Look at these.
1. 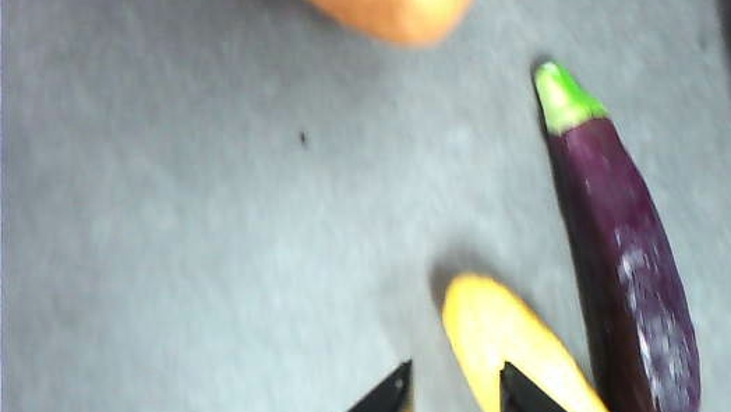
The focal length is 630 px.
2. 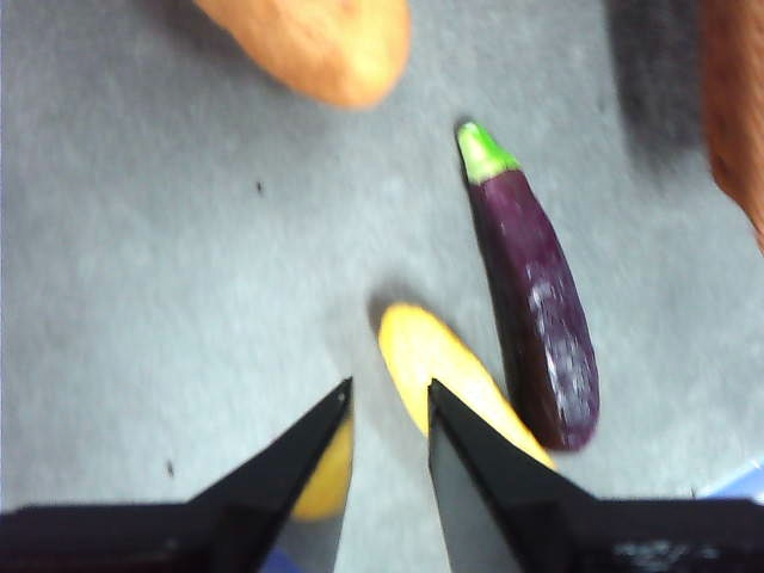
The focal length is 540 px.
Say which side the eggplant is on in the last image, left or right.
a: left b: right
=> b
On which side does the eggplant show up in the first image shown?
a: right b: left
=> a
